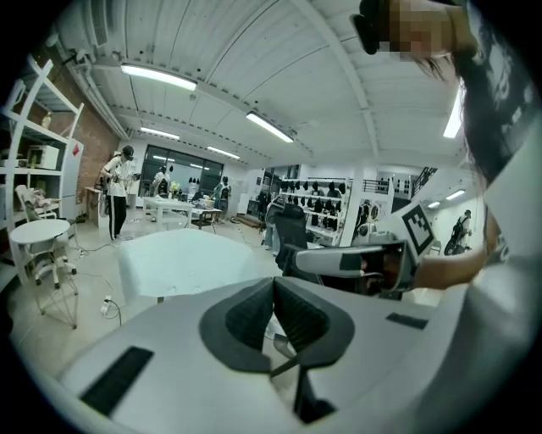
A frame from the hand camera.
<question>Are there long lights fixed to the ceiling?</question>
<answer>Yes, several long bright lights are fixed to the ceiling.</answer>
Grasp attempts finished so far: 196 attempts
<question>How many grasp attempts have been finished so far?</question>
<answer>So far, 196 grasp attempts have been finished.</answer>
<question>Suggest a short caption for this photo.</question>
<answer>Wide-angle view of a busy workshop</answer>
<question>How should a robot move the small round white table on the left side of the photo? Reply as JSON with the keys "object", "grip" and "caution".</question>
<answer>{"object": "small round white table", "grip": "hold it firmly by the rim or a leg", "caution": "keep it level and watch for the cables on the floor"}</answer>
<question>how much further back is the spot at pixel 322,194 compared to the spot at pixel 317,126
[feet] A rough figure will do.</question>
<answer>By about 3 ft.</answer>
